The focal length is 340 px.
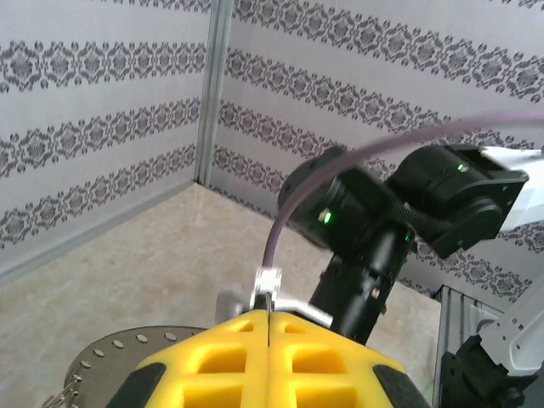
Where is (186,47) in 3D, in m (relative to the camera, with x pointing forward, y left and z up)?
(0.777, 0.186, 0.373)

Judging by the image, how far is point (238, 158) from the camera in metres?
0.965

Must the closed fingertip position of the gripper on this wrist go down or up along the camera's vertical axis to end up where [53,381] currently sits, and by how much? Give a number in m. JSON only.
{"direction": "down", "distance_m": 0.207}

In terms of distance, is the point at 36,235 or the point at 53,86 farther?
the point at 36,235

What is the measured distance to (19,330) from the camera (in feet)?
1.665

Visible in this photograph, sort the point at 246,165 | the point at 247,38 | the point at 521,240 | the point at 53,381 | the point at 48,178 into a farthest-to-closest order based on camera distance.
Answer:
the point at 246,165, the point at 247,38, the point at 521,240, the point at 48,178, the point at 53,381

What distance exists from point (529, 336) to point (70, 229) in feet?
2.648

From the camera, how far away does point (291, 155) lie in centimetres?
88.2

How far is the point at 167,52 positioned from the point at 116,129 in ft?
0.683

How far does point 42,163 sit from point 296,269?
21.32 inches

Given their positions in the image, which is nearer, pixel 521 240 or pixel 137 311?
pixel 137 311

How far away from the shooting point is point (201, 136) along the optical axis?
966 mm

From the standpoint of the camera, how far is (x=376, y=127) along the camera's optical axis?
2.464 feet

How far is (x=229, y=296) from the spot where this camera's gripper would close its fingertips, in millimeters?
158

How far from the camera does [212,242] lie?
774 mm

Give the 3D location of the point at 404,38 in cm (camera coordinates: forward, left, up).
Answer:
(66.0, -27.5, 33.5)

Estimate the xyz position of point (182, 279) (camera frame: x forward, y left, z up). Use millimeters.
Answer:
(662, 166, -143)

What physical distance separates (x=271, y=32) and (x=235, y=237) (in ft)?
1.608

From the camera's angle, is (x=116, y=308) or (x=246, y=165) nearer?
(x=116, y=308)

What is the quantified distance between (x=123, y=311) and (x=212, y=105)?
58.4cm

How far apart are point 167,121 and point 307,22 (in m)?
0.399

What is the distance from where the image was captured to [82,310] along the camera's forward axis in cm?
55.7

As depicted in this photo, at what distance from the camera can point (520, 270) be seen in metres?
0.718

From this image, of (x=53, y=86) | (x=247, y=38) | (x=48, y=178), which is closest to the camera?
(x=53, y=86)

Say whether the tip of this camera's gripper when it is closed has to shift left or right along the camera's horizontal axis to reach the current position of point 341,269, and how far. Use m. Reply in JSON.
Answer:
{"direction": "right", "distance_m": 0.062}

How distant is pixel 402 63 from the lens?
677mm

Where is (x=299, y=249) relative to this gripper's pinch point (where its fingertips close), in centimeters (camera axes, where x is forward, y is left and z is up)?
(72.7, -8.1, -7.0)
